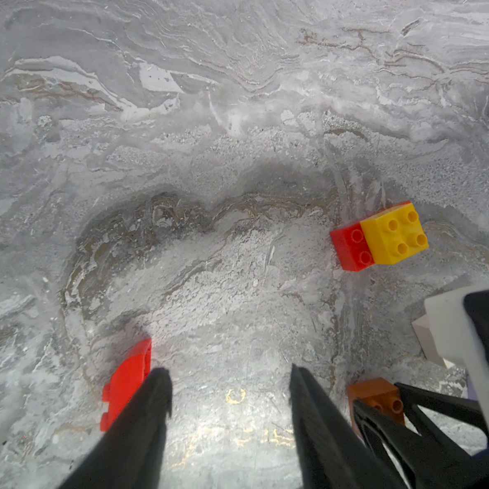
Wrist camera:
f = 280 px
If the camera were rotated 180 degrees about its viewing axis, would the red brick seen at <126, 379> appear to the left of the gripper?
no
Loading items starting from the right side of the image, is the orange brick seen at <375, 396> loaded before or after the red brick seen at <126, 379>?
before
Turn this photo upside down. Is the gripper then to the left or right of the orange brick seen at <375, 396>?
right
